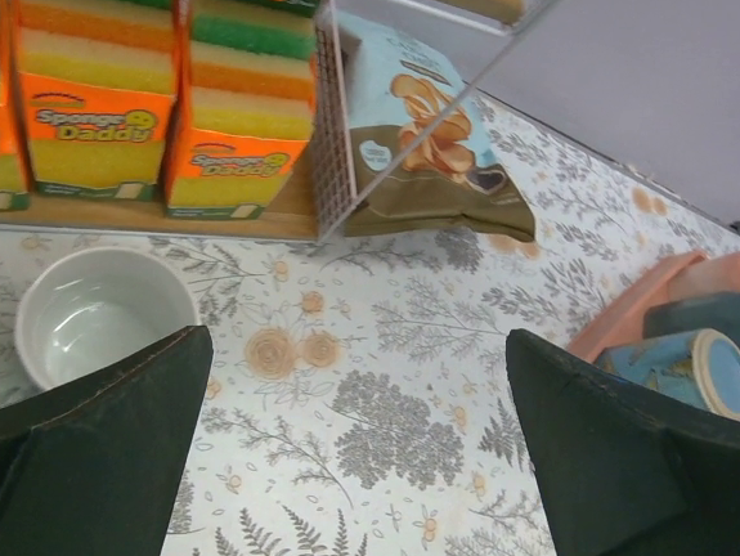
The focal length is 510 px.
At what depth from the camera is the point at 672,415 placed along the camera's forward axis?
0.273 feet

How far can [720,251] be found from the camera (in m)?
0.763

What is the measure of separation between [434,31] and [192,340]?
52.6 cm

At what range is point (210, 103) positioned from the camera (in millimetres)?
271

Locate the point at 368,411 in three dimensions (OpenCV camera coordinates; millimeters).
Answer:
(-1, 108, 408)

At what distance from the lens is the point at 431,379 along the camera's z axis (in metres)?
0.446

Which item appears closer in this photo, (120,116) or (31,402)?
(31,402)

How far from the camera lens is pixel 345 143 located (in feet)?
1.247

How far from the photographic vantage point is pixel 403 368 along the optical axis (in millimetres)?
436

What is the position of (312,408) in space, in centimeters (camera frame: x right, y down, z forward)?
(-4.4, 10.0, 38.6)

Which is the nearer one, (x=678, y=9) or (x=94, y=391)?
(x=94, y=391)

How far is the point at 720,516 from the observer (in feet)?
0.203

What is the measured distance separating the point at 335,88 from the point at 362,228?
0.120m

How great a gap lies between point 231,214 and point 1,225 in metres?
0.148

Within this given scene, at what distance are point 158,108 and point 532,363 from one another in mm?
241

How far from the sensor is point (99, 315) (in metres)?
0.333

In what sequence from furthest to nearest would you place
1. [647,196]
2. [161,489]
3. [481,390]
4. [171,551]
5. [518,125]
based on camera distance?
1. [647,196]
2. [518,125]
3. [481,390]
4. [171,551]
5. [161,489]

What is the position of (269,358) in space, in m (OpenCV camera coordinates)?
(-0.076, 0.061, 0.382)

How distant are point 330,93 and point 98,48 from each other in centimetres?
19.4

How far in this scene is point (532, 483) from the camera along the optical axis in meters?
0.462

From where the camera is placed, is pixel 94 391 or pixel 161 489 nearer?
pixel 94 391

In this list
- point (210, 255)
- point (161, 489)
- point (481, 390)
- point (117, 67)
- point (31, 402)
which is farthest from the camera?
point (481, 390)

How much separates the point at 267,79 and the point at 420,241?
24.3 centimetres
